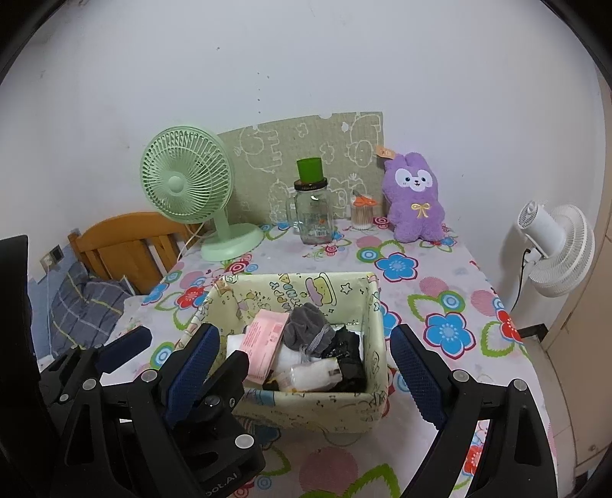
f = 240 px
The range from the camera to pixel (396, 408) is 21 cm.
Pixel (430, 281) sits 37 cm from the camera.
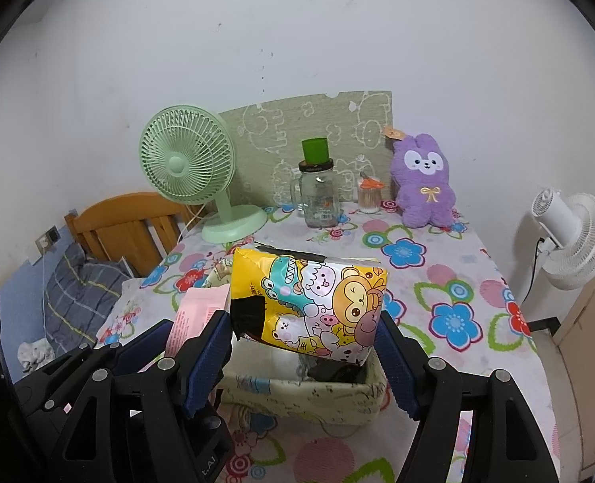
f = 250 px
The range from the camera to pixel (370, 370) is 17 cm.
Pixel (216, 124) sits 39 cm from the camera.
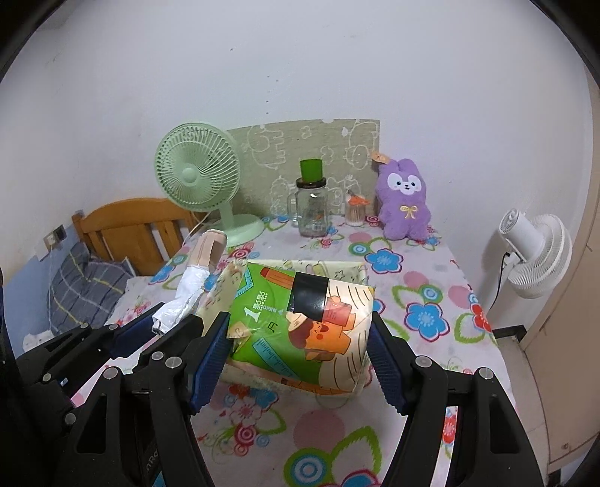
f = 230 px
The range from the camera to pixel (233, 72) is 48 cm.
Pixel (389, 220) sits 53 cm from the camera.
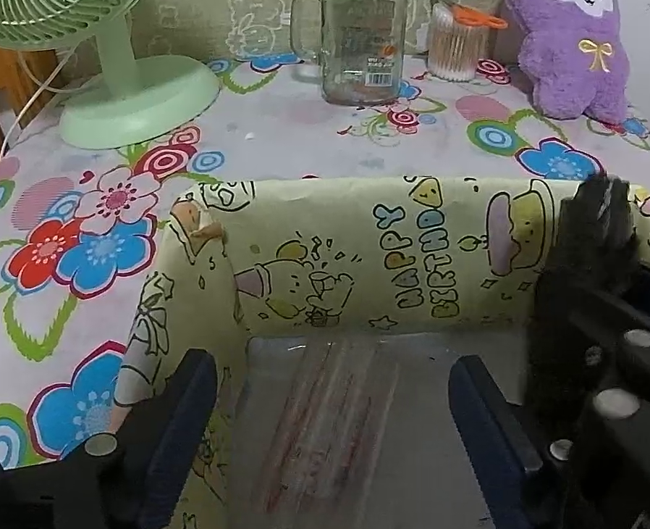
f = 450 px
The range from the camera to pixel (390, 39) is 36 cm.
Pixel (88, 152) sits 36 cm from the camera.
